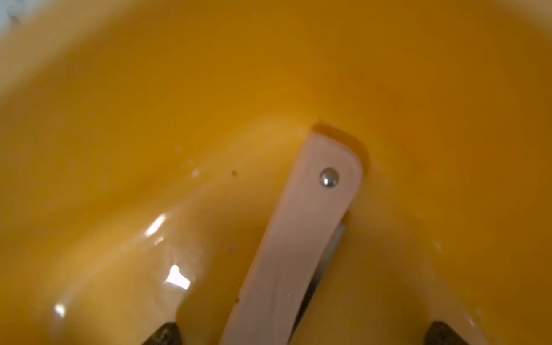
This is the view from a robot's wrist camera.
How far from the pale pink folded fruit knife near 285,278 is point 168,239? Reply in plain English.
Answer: I'd say 4.1 cm.
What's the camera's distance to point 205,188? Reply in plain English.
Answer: I'd say 9.8 cm.
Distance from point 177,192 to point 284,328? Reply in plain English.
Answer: Around 5.5 cm, point to point.
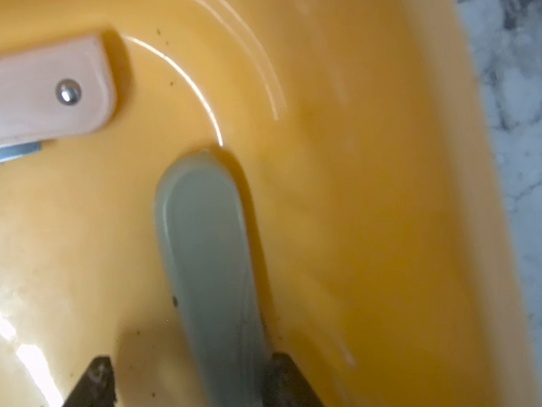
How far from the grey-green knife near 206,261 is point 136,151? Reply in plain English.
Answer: I'd say 3.2 cm.
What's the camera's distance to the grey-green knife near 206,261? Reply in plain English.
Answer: I'd say 9.8 cm.
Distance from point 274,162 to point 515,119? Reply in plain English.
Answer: Around 7.4 cm, point to point.
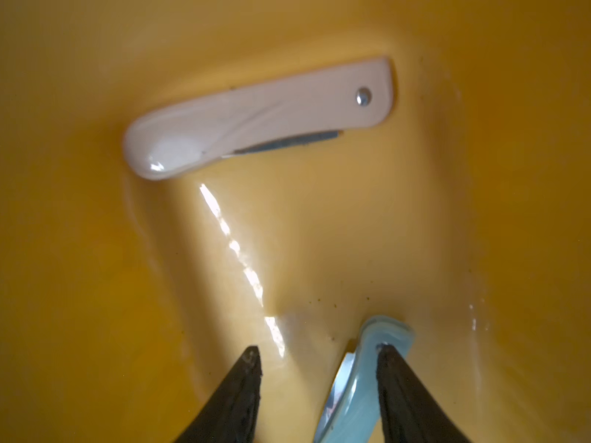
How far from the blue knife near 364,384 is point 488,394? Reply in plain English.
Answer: I'd say 6.6 cm.
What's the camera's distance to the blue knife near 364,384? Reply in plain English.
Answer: I'd say 11.2 cm.
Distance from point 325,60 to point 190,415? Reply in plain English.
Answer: Around 15.1 cm, point to point.
